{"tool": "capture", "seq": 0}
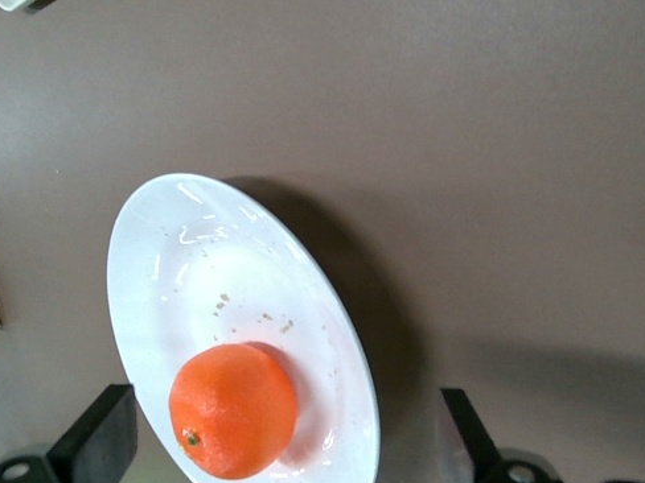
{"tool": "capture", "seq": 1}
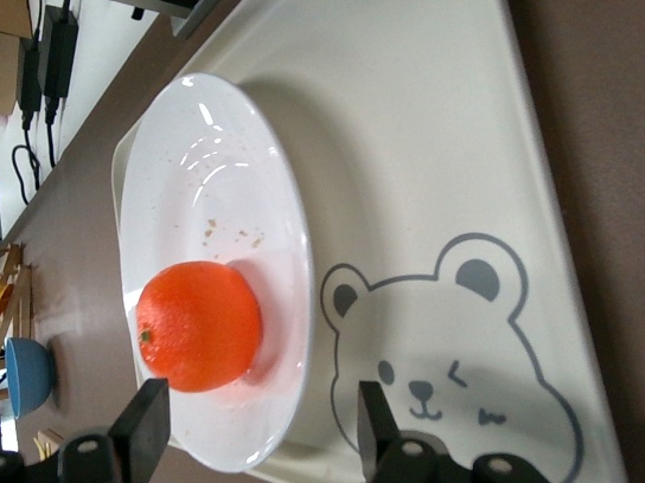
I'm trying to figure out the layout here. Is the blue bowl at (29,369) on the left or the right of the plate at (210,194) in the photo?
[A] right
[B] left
[B] left
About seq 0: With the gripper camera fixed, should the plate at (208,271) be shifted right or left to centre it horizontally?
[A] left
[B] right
[B] right
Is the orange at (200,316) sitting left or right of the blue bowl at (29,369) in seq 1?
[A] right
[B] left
[A] right
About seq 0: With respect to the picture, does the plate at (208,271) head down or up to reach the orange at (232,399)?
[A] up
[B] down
[B] down
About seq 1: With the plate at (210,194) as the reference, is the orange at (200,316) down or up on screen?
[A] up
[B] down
[B] down
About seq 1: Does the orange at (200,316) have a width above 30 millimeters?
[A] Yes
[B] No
[A] Yes
